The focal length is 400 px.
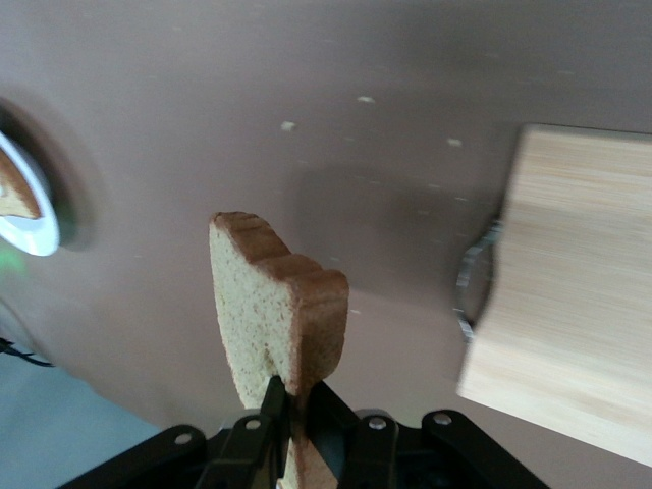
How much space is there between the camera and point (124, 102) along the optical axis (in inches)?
14.38

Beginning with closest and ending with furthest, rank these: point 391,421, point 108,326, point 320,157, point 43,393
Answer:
point 391,421 → point 320,157 → point 108,326 → point 43,393

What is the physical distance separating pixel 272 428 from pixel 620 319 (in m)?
0.240

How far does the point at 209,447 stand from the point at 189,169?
30.9 centimetres

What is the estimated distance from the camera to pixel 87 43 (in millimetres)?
347

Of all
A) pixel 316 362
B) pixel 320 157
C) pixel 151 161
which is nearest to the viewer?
pixel 316 362

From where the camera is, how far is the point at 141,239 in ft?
1.564

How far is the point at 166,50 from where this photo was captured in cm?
31.3

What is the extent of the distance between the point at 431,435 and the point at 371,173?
0.688 feet

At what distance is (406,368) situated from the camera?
14.94 inches

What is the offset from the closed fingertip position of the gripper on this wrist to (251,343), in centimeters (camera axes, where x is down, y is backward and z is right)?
(-1.4, -1.9, -2.5)

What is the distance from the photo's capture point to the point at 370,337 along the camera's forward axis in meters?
0.381

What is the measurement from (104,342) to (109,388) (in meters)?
0.213

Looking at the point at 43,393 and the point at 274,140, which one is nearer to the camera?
the point at 274,140

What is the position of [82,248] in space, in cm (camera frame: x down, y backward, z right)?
(0.3, -56.2, -35.4)

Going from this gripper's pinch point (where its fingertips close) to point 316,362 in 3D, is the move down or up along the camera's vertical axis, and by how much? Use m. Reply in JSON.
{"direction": "up", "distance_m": 0.018}

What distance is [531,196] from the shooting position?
23.2 cm

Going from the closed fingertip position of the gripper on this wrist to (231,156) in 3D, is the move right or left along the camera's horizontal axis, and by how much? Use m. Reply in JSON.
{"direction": "left", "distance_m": 0.073}

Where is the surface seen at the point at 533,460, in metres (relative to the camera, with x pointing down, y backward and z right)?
(0.201, -0.365, 0.192)

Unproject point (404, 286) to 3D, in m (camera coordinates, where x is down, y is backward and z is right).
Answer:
(0.034, -0.328, 0.064)

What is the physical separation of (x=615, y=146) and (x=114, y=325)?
70.6 cm

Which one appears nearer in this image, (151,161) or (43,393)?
(151,161)

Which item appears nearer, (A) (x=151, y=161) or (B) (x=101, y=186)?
(A) (x=151, y=161)

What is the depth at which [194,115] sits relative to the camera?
1.099ft

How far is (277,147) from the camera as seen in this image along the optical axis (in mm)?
313

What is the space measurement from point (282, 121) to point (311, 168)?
0.135ft

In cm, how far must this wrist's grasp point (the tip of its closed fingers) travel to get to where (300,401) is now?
2.2
